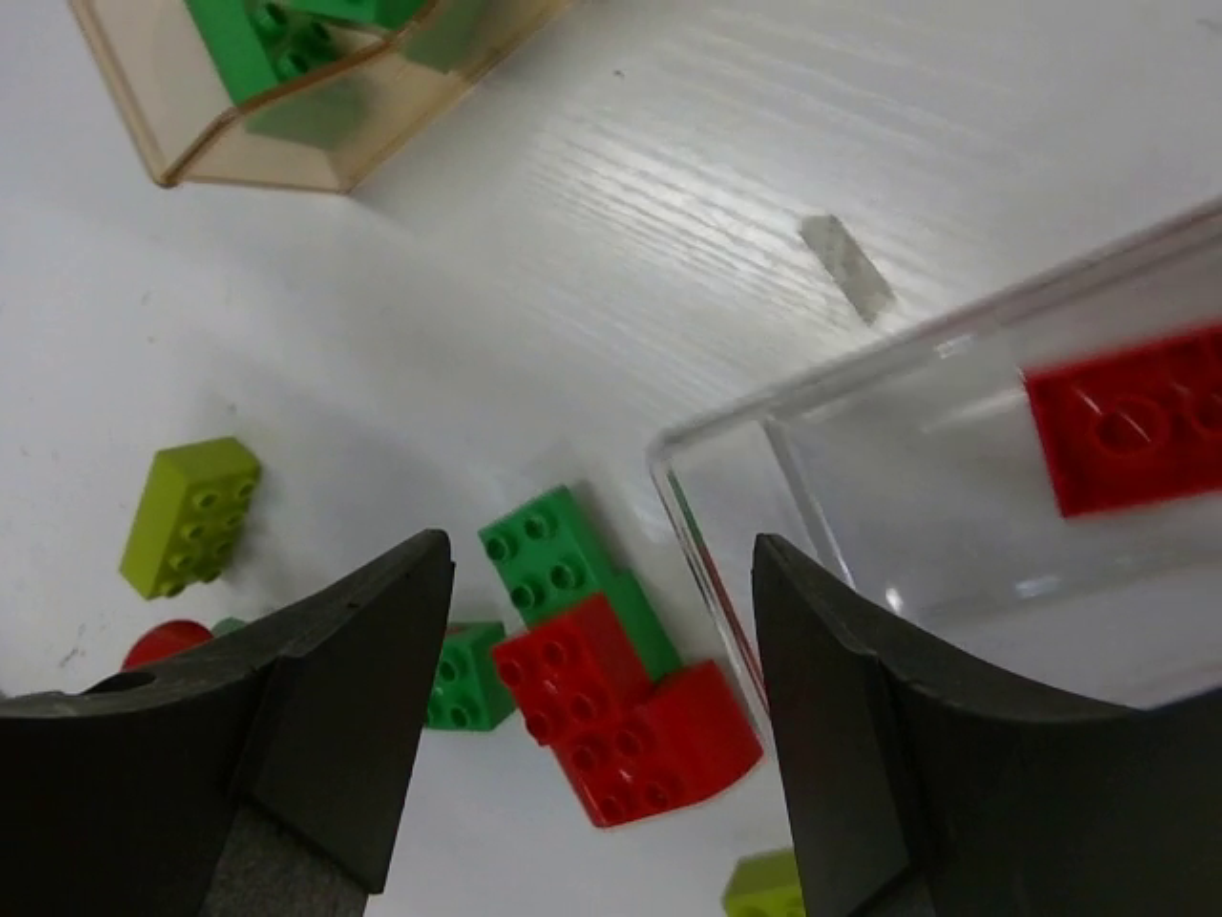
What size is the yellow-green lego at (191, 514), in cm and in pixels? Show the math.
Real size ≈ 6.6 cm
Opposite edges: (165, 597), (216, 439)
Apparent size = sqrt((216 - 165)^2 + (597 - 439)^2) = 166 px
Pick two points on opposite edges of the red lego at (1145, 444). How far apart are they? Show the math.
Real size ≈ 3.1 cm
Opposite edges: (1122, 350), (1159, 500)
Apparent size = sqrt((1159 - 1122)^2 + (500 - 350)^2) = 154 px
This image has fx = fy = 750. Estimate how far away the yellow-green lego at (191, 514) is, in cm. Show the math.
Distance = focal length * real size / apparent size = 750 * 6.6 / 166 = 29.8 cm
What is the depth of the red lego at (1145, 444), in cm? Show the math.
Distance = focal length * real size / apparent size = 750 * 3.1 / 154 = 15.1 cm
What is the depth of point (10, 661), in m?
0.415
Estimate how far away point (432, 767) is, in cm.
28.5
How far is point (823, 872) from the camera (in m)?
0.093
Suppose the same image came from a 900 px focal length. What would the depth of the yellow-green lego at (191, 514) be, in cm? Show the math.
Distance = focal length * real size / apparent size = 900 * 6.6 / 166 = 35.8 cm
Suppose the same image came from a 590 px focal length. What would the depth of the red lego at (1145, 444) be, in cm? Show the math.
Distance = focal length * real size / apparent size = 590 * 3.1 / 154 = 11.9 cm
